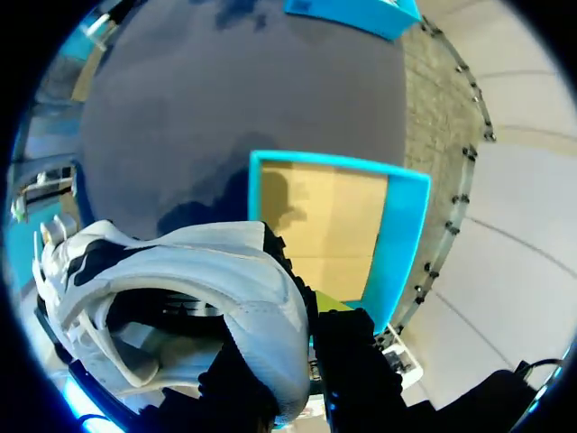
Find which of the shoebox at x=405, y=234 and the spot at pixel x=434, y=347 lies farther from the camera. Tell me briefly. The spot at pixel x=434, y=347, it's more distant.
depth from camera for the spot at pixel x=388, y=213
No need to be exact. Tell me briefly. Approximately 41 centimetres.
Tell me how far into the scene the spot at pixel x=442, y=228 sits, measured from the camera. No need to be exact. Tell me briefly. I'd say 150 centimetres.
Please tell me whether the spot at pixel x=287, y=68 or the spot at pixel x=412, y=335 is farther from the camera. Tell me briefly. The spot at pixel x=412, y=335 sits farther back.
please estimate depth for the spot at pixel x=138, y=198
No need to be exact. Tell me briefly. Around 33 centimetres.
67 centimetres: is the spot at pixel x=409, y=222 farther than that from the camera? no
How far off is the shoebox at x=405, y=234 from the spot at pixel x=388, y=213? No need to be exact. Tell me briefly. Around 8 centimetres.
